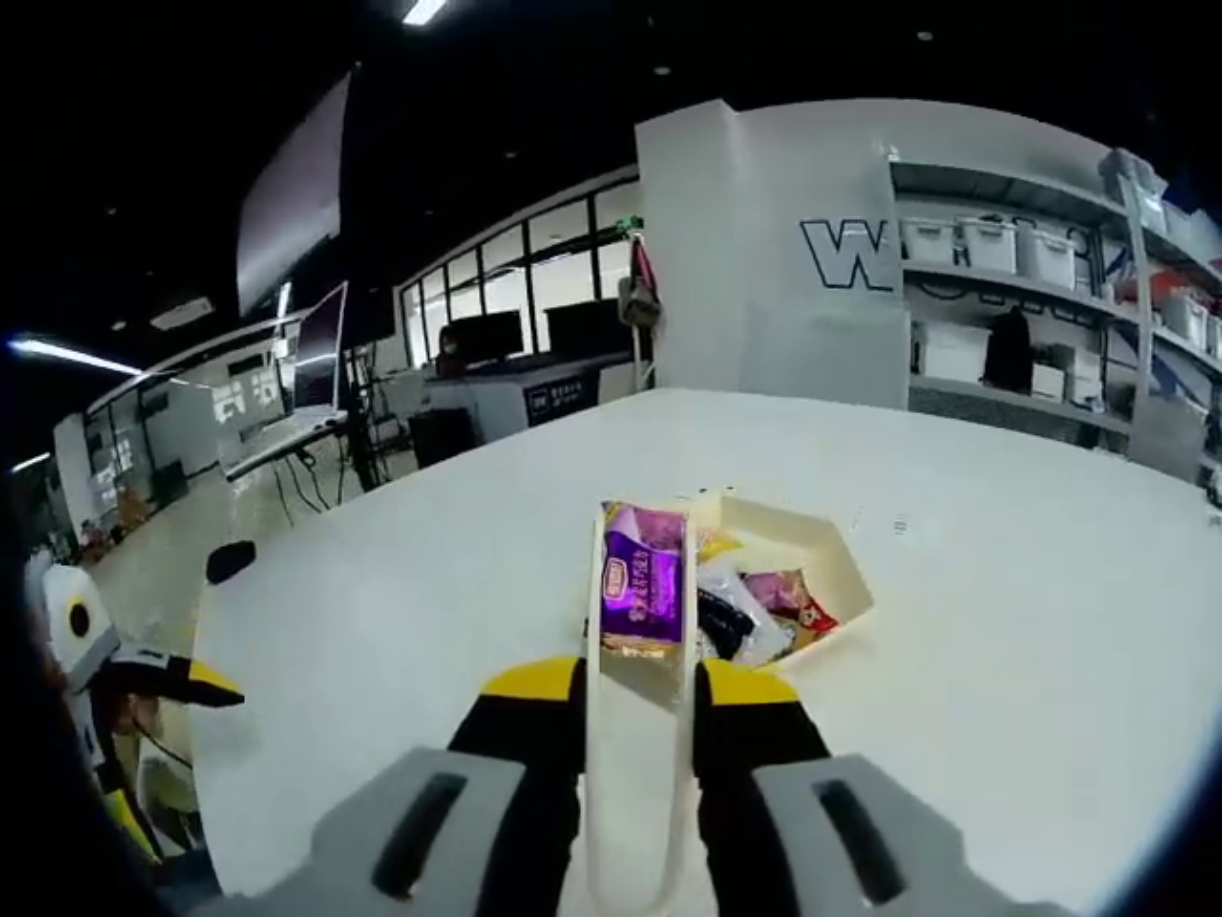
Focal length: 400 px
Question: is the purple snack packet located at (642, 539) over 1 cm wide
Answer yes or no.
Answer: Yes.

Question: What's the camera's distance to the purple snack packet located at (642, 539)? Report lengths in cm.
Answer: 15.0

